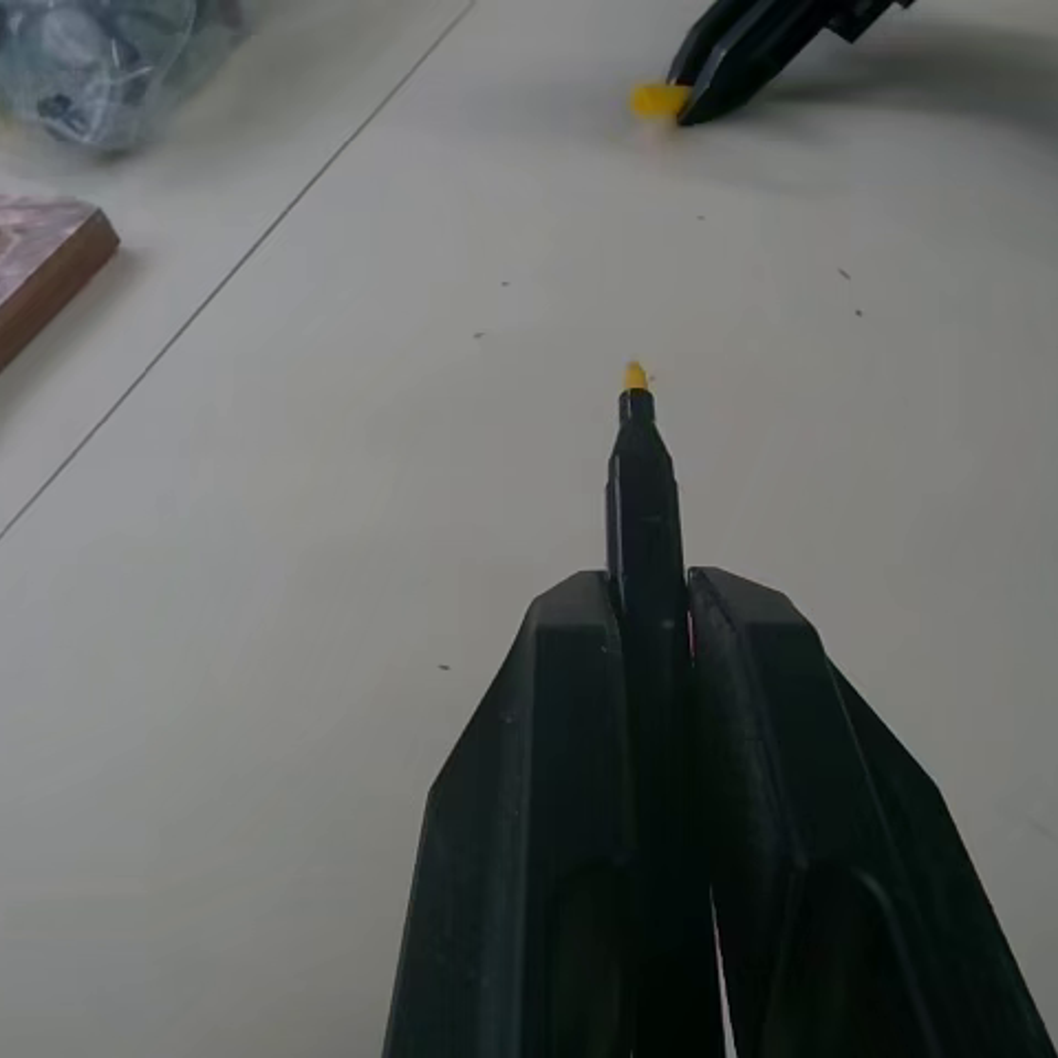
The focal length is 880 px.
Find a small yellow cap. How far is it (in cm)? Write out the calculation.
Location: (653, 100)
Endpoints: (631, 101), (686, 101)
Size in pixels = 686 − 631 = 55 px
Physical size ≈ 2.4 cm
Depth = focal length × physical size / size in pixels = 880 × 2.4 / 55 = 38.4 cm
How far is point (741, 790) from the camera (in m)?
0.07
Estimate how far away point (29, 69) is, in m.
0.36
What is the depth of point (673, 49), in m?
0.39
